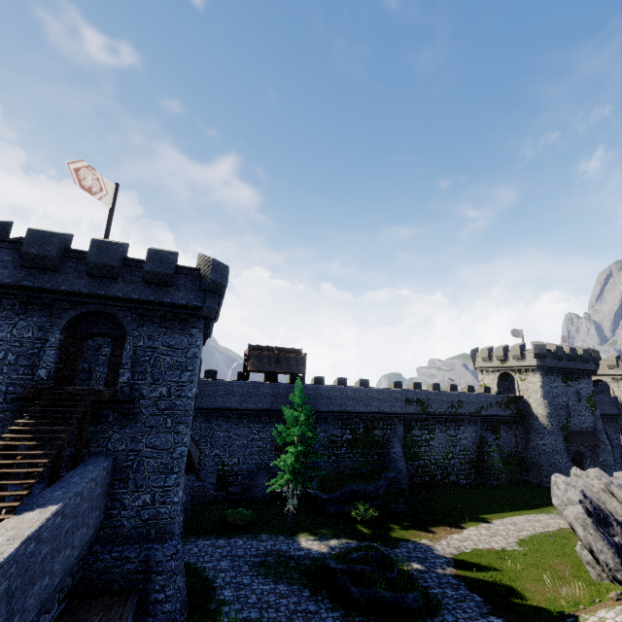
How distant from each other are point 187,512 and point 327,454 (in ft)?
45.9

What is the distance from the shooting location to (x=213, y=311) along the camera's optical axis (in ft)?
56.7

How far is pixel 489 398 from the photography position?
39531 mm

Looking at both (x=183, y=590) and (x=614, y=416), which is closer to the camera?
(x=183, y=590)

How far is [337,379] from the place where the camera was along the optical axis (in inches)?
1496

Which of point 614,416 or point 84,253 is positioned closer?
point 84,253

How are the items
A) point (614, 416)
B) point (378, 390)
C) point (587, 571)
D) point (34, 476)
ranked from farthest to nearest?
1. point (614, 416)
2. point (378, 390)
3. point (587, 571)
4. point (34, 476)

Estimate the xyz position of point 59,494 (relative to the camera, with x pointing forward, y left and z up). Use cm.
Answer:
(976, 788, -575)

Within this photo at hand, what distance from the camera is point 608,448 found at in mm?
40094

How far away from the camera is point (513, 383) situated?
159 feet

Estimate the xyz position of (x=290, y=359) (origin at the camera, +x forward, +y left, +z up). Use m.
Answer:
(33.75, 2.27, -5.22)

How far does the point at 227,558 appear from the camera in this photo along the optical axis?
732 inches

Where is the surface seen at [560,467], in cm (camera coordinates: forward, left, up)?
(3650, -2926, -1842)

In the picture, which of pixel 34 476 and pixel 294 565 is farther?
pixel 294 565

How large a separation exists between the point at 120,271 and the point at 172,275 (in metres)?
2.53

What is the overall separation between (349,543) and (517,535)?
43.1ft

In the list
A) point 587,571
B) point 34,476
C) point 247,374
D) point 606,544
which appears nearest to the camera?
point 34,476

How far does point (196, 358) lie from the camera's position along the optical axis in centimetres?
1677

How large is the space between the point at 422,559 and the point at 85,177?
29011mm

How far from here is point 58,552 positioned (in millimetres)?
9203

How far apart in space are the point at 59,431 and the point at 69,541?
11.6 feet

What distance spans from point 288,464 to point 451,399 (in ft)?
79.2

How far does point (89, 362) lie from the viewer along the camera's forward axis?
21.8 meters
